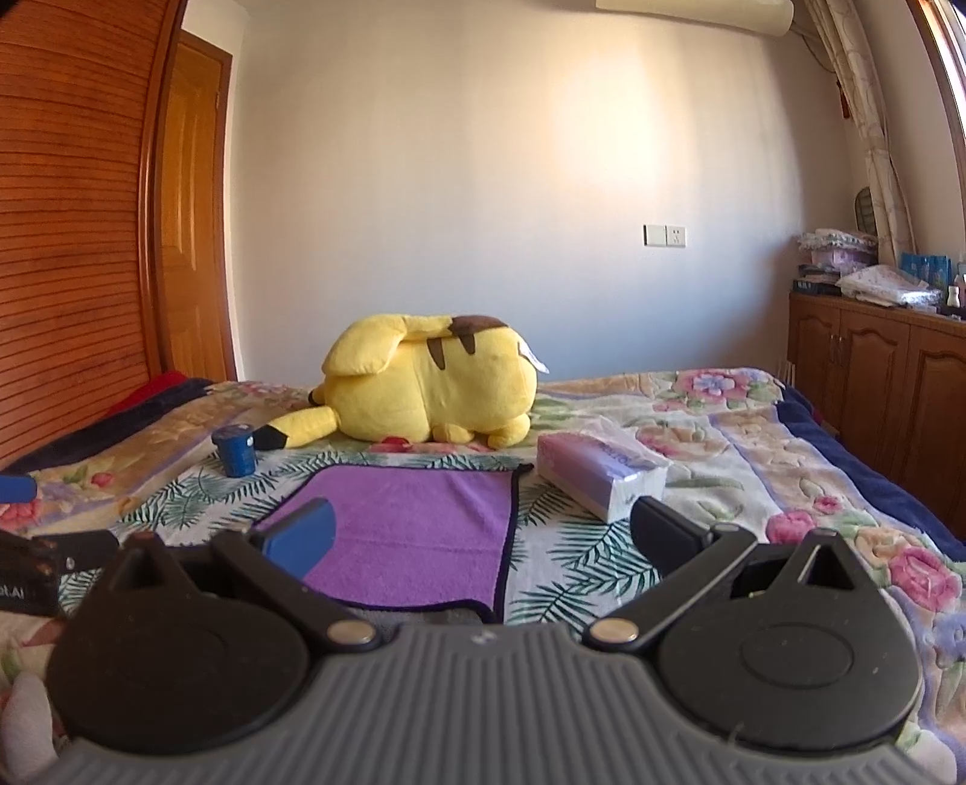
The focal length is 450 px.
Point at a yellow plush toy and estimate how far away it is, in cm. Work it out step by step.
Position in the image: (454, 380)
Endpoints: (400, 315), (400, 436)
Size in the image = 436 − 315 = 121 px
Real size ≈ 21.3 cm
Distance = focal length × real size / size in the image = 450 × 21.3 / 121 = 79.2 cm
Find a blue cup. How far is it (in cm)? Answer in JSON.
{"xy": [233, 439], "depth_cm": 56.6}
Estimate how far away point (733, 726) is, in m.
0.04
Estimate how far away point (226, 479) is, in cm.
57.5
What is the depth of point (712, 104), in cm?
138.1
